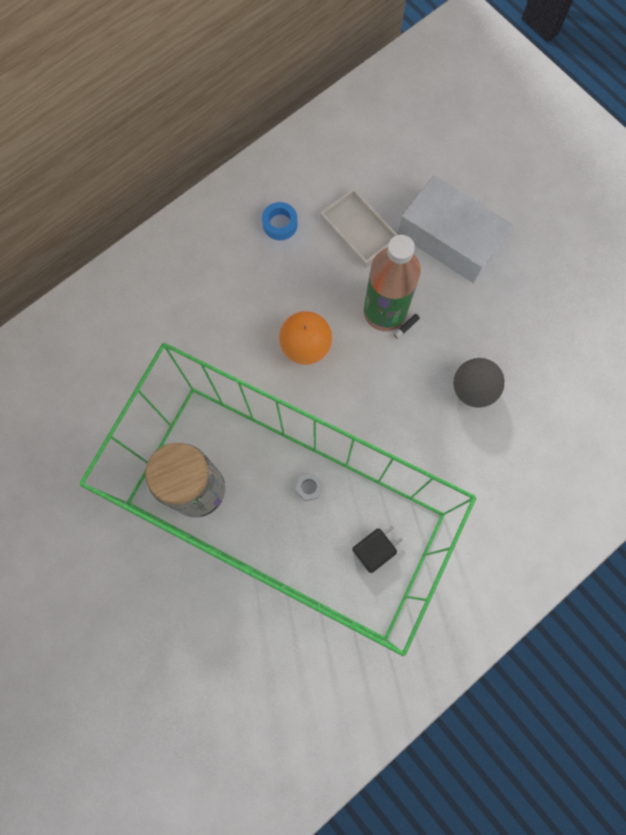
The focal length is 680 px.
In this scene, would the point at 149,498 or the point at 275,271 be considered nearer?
the point at 149,498

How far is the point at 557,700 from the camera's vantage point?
151.6 centimetres

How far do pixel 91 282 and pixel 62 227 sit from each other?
0.194 m

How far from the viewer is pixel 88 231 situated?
115.3 cm

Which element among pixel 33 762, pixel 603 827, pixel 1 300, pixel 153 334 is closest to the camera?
pixel 33 762

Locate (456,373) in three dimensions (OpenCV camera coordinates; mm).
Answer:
(191, -59, 895)

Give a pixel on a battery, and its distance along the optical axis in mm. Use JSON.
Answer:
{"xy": [406, 326], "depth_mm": 944}

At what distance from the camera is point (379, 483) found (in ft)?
2.943

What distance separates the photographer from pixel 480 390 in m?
0.869

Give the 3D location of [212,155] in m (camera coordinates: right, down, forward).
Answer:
(-0.182, -0.475, 1.224)

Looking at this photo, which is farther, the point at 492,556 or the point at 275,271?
the point at 275,271

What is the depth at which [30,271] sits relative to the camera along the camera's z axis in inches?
44.60

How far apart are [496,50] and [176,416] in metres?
0.760

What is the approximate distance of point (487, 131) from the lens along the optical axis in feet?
3.376

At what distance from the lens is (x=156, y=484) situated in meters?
0.757

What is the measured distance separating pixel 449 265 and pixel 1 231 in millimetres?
668

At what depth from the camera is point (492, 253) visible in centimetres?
92.9

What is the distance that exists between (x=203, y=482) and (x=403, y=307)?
1.133ft
